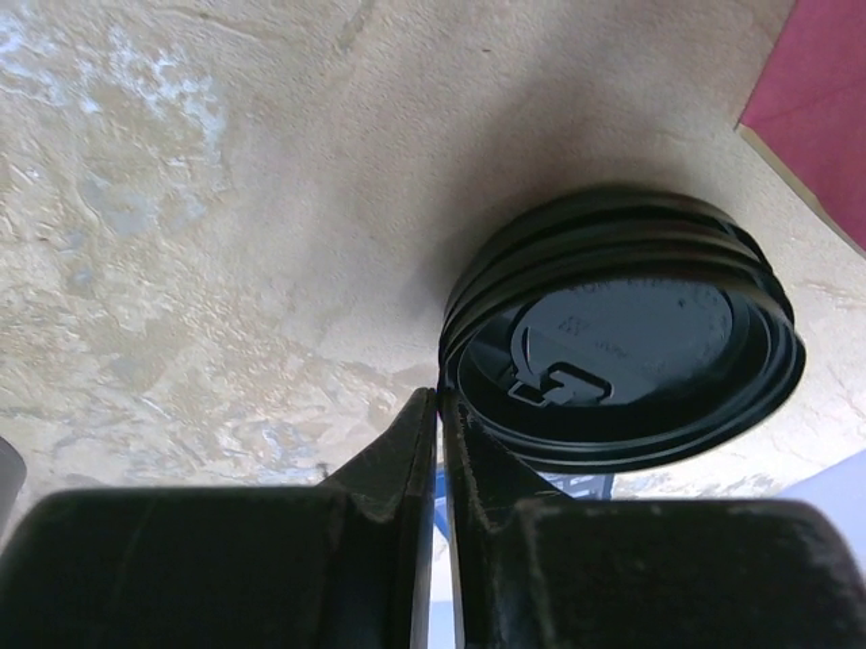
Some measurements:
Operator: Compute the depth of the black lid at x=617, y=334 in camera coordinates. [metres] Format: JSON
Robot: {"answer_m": 0.148}
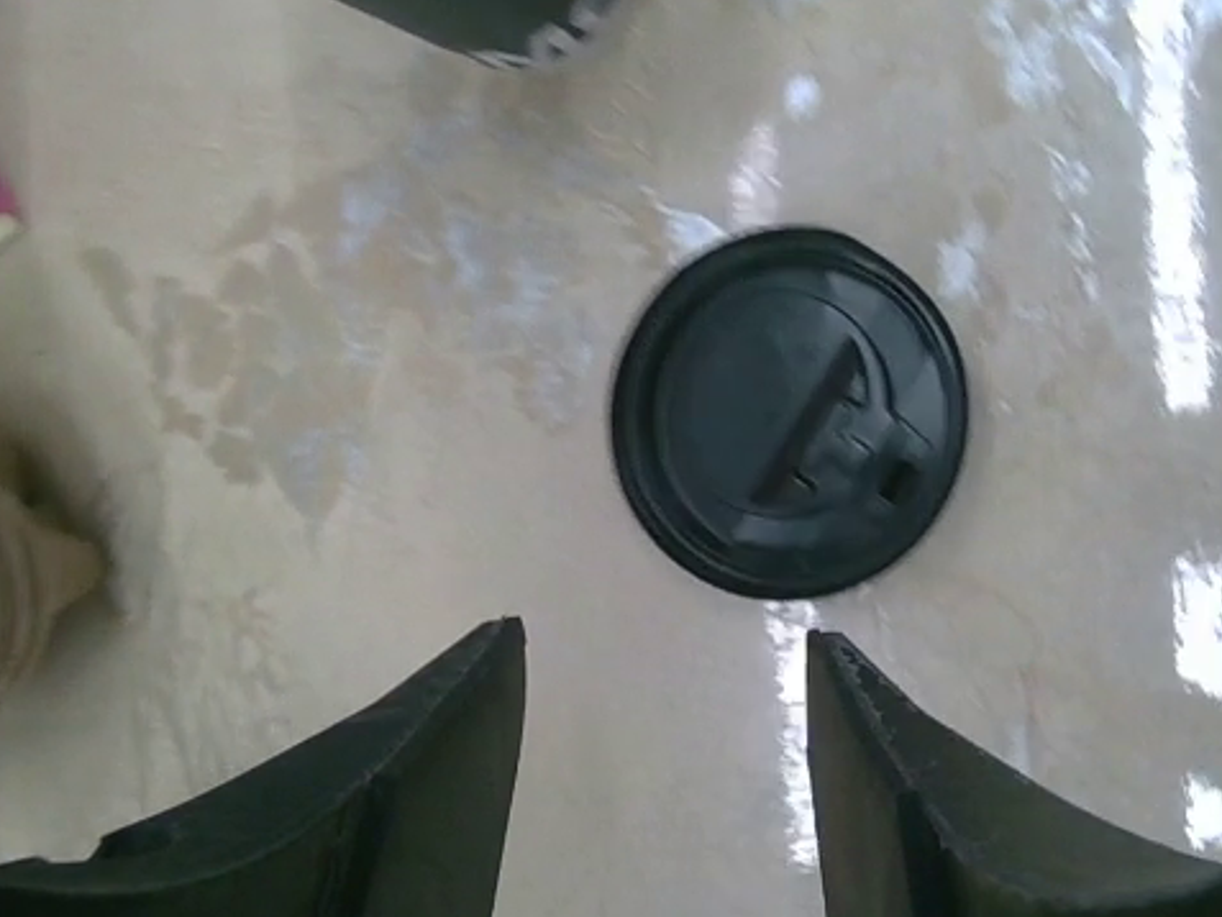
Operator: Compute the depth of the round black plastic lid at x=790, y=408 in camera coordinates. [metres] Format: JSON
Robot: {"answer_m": 0.262}
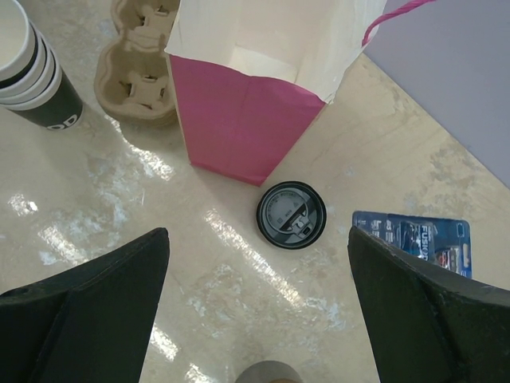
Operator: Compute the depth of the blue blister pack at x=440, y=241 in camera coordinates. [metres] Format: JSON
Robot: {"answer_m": 0.484}
